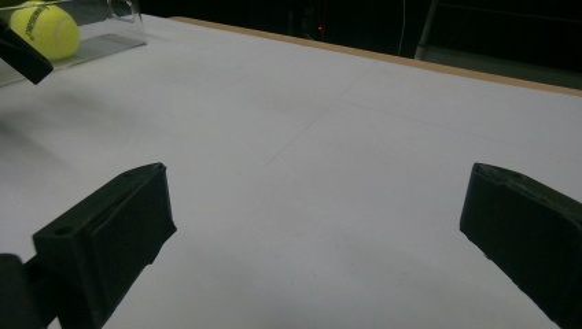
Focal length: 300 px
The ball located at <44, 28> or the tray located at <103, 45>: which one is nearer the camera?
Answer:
the ball
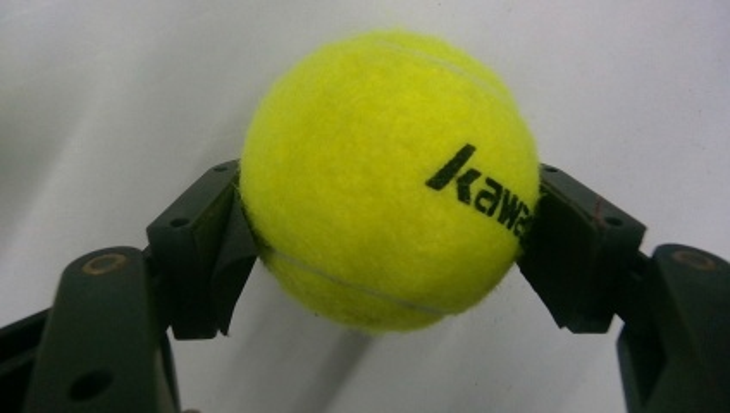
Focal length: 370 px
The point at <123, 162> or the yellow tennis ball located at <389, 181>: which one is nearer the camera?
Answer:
the yellow tennis ball located at <389, 181>
